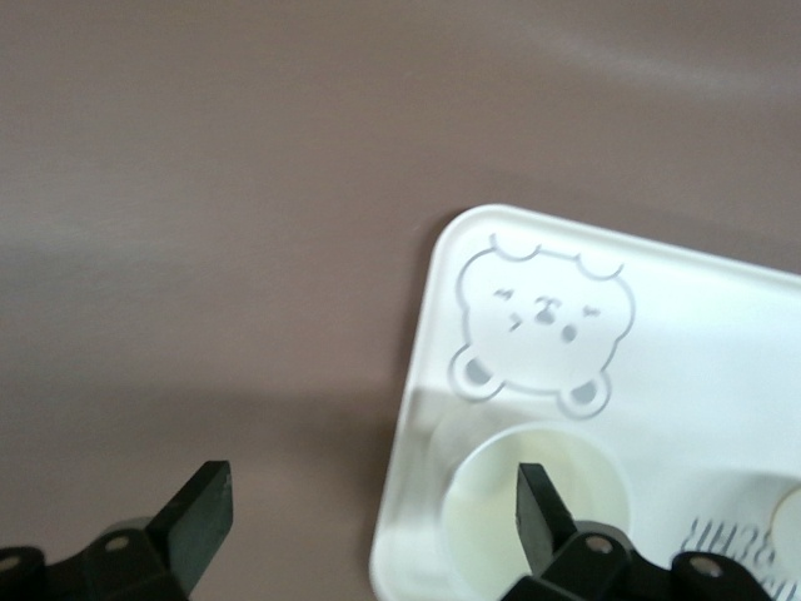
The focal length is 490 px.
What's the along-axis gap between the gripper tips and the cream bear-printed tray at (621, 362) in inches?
4.1 inches.
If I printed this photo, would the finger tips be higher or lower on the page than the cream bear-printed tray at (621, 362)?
Lower.
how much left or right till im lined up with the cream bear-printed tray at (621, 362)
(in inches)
Right by 5.1 inches.
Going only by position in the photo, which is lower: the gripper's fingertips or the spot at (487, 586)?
The spot at (487, 586).
